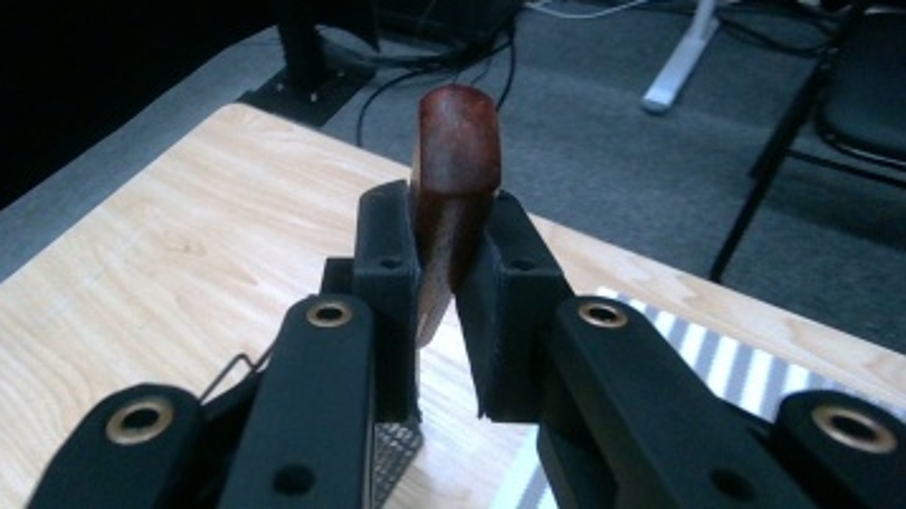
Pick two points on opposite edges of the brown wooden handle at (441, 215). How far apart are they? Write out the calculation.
Physical span ≈ 1.1 cm
Opposite edges: (413, 215), (487, 215)
Span in the image = 487 − 413 = 74 px
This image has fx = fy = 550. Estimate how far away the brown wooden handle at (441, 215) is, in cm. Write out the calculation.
Distance from the camera = focal length × physical span / span in the image = 550 × 1.1 / 74 = 8.2 cm
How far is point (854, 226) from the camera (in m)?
1.186
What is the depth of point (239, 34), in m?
1.763
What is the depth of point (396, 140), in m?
1.559
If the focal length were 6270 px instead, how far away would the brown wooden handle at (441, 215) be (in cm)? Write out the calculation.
Distance from the camera = focal length × physical span / span in the image = 6270 × 1.1 / 74 = 93.2 cm
